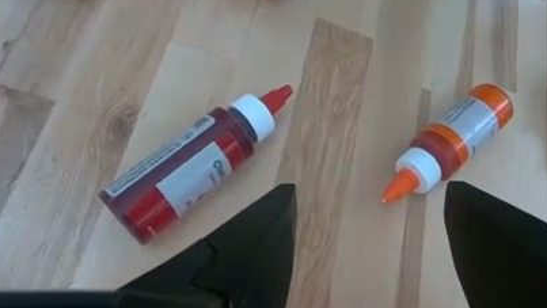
remaining stroke from the jaw tips to the red sauce bottle @ (151, 196):
3.6 inches
TCP advance needed to reach the small orange-capped bottle @ (447, 143):
6.6 inches
the red sauce bottle @ (151, 196) lateral displacement from the jaws:
left 4.0 inches
sideways offset of the small orange-capped bottle @ (447, 143) from fingertips:
right 2.4 inches
